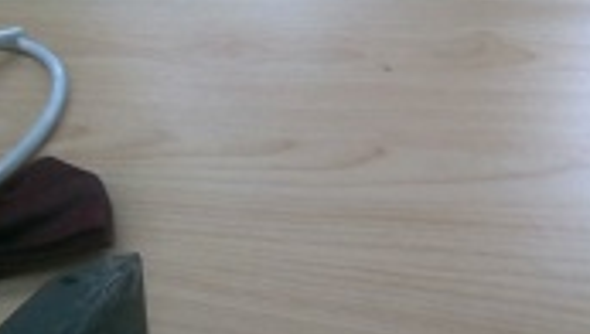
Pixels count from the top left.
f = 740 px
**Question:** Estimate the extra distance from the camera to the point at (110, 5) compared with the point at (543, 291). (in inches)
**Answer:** ~7.0 inches

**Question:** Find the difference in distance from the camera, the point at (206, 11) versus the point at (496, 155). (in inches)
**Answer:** ~4.3 inches

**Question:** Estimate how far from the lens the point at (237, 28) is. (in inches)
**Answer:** ~13.3 inches

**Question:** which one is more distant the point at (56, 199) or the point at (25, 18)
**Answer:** the point at (25, 18)

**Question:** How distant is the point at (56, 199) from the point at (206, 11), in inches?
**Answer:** ~5.6 inches

